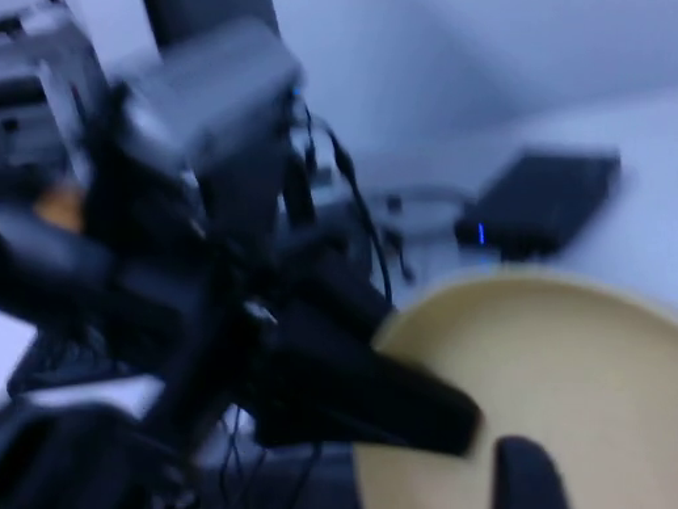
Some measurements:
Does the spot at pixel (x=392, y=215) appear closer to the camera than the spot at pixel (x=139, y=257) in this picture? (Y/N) N.
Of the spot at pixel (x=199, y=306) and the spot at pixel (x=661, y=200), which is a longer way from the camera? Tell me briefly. Probably the spot at pixel (x=661, y=200).
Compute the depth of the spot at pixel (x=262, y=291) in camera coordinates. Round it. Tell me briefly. Roughly 11 inches from the viewpoint.
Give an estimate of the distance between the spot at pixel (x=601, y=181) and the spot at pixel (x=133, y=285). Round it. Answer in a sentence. It comes to 24 inches.
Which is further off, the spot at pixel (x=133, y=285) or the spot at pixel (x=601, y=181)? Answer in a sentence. The spot at pixel (x=601, y=181) is the more distant one.
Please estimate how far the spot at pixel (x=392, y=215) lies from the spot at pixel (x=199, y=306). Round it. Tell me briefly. Somewhere around 24 inches.
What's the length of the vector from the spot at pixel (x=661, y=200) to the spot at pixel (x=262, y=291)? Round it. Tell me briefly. Around 24 inches, point to point.
